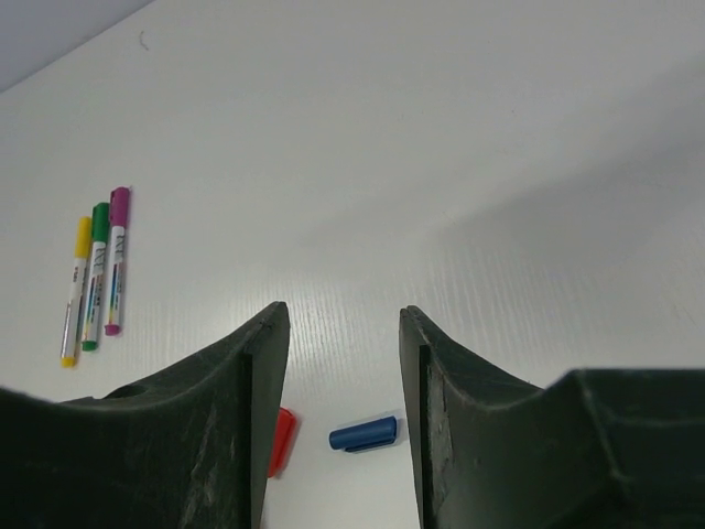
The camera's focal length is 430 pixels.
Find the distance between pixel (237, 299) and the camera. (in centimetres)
32.2
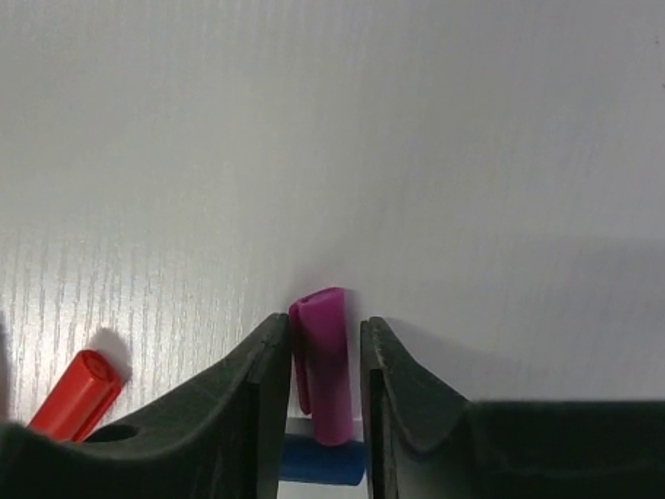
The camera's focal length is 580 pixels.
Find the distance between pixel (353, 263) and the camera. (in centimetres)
14.8
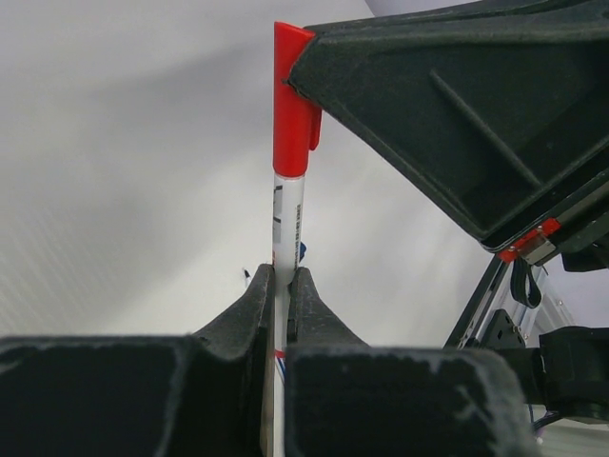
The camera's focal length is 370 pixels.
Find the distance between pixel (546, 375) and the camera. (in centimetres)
38.2
